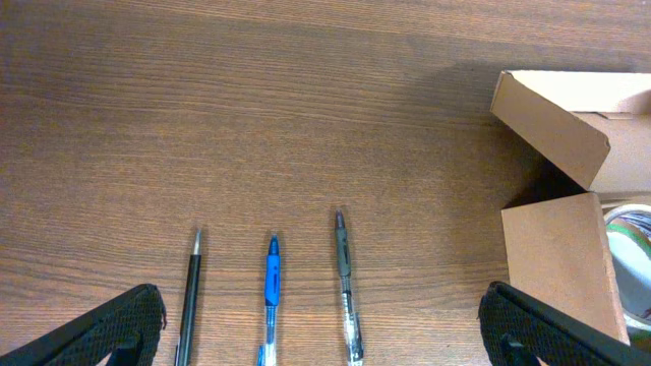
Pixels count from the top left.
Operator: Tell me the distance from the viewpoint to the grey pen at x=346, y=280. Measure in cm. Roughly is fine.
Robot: Approx. 28 centimeters.
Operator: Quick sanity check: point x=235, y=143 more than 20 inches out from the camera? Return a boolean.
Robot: False
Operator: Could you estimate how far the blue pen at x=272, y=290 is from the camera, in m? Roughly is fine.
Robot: Approx. 0.27 meters.
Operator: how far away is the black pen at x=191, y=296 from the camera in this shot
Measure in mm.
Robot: Approx. 269 millimeters.
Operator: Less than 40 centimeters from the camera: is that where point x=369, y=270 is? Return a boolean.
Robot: True
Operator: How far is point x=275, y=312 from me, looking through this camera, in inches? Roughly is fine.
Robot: Approx. 11 inches.
